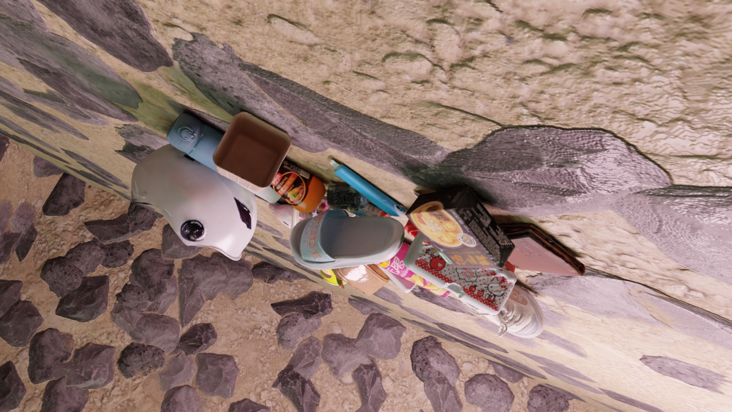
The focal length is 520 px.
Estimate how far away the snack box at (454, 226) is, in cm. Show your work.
Opposite edges: (433, 191), (494, 268)
Real size across the view: about 13.4 cm
Size in pixels = sqrt((494 - 433)^2 + (268 - 191)^2) = 98 px
Distance from the camera = focal length * real size / size in pixels = 520 * 13.4 / 98 = 71.1 cm
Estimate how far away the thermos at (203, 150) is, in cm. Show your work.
Opposite edges: (168, 130), (281, 197)
Real size across the view: about 22.8 cm
Size in pixels = sqrt((281 - 168)^2 + (197 - 130)^2) = 131 px
Distance from the camera = focal length * real size / size in pixels = 520 * 22.8 / 131 = 90.5 cm
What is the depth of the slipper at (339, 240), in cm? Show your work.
Opposite edges: (289, 243), (404, 233)
Real size across the view: about 19.8 cm
Size in pixels = sqrt((404 - 289)^2 + (243 - 233)^2) = 115 px
Distance from the camera = focal length * real size / size in pixels = 520 * 19.8 / 115 = 89.5 cm
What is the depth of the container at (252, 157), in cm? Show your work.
Opposite edges: (267, 122), (234, 181)
Real size across the view: about 10.3 cm
Size in pixels = sqrt((267 - 234)^2 + (181 - 122)^2) = 68 px
Distance from the camera = focal length * real size / size in pixels = 520 * 10.3 / 68 = 78.8 cm
